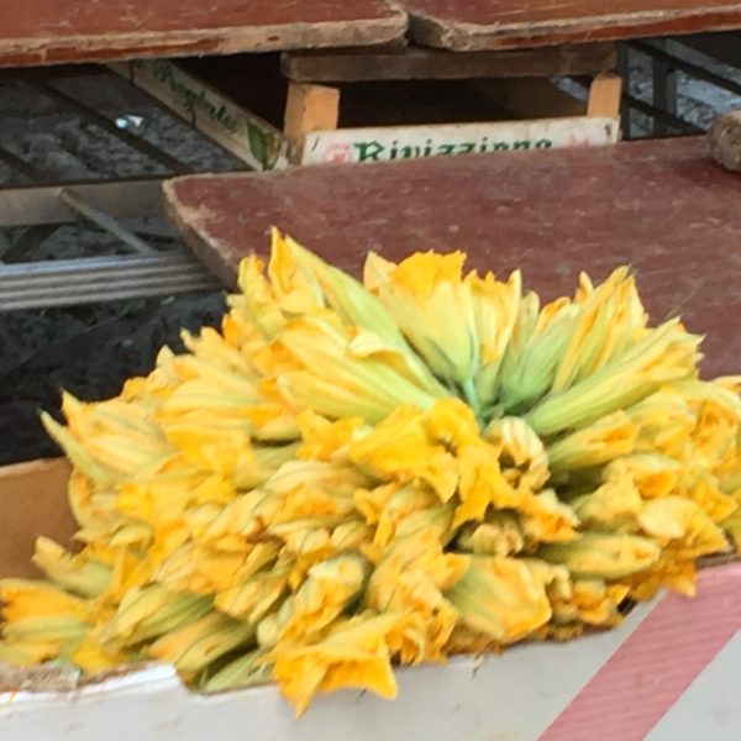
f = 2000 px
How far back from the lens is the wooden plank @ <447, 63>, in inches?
69.4
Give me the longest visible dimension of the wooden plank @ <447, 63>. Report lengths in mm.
294
